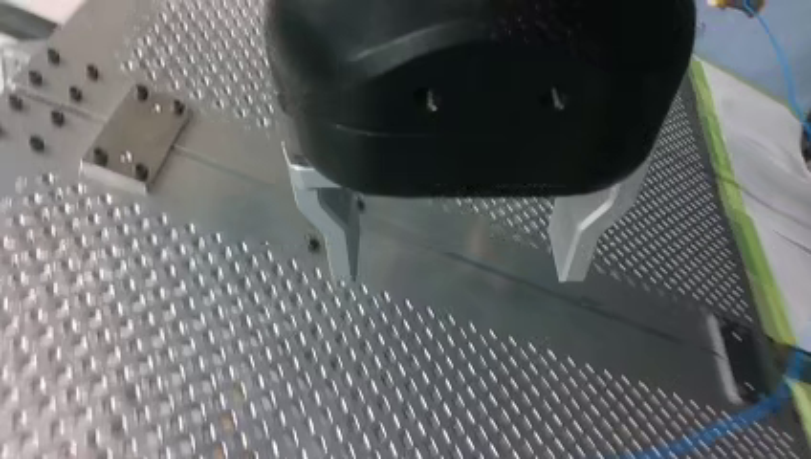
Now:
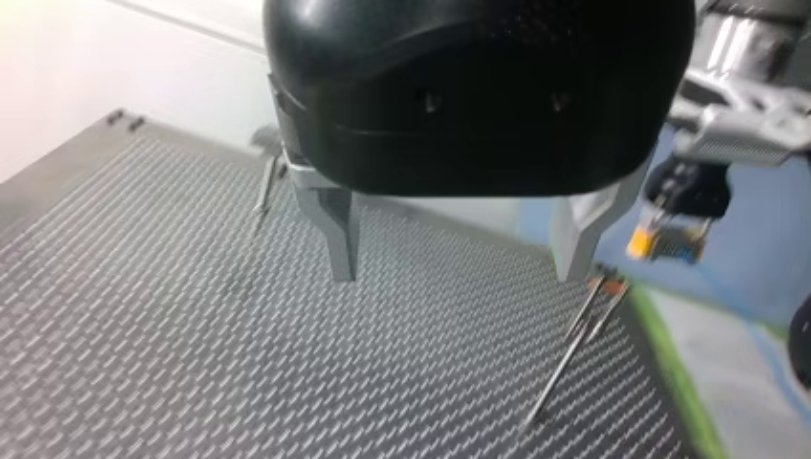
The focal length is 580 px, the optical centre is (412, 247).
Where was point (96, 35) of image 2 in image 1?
out of view
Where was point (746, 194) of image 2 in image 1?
out of view
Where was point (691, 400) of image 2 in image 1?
[716, 144]
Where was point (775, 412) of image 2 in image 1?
[776, 167]
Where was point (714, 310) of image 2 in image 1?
[752, 89]
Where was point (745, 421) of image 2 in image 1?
[751, 166]
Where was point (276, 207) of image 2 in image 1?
out of view
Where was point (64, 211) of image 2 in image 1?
out of view
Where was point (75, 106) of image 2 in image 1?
out of view
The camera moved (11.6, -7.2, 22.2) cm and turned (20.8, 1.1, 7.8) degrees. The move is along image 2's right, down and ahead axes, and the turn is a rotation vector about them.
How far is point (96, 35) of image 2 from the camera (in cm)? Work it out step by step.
Same point in image 1: out of view, so can't triangulate
Depth by eye ≈ 120.3 cm
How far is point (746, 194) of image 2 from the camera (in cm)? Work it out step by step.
Same point in image 1: out of view, so can't triangulate
Depth by eye ≈ 122.0 cm
